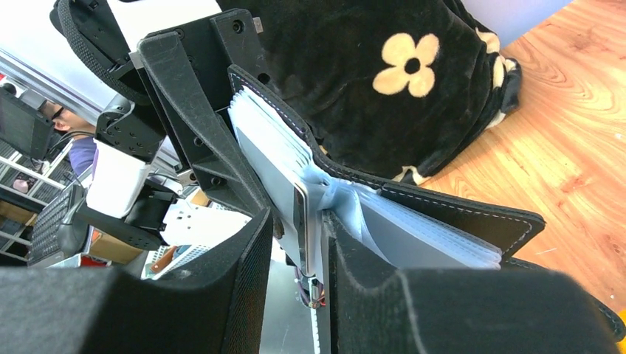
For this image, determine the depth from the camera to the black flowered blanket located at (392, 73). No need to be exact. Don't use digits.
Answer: forty-three centimetres
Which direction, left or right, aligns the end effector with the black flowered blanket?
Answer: right
